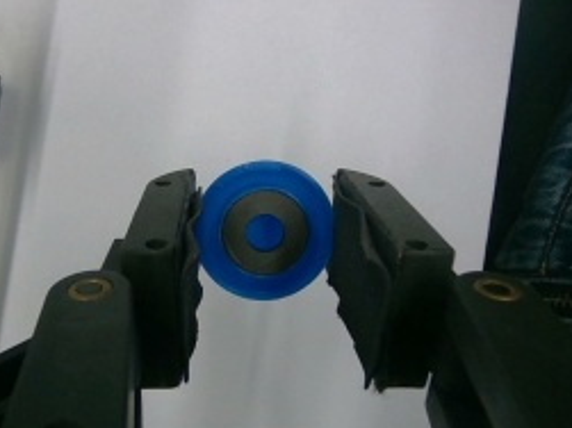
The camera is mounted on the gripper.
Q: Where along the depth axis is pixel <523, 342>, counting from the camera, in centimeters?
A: I'd estimate 7cm.
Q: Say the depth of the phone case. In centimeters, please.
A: I can't answer that: there isn't a phone case in the photo.
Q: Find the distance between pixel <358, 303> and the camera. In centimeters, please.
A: Pixel <358, 303> sits about 9cm away.
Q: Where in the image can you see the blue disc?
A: <263, 233>
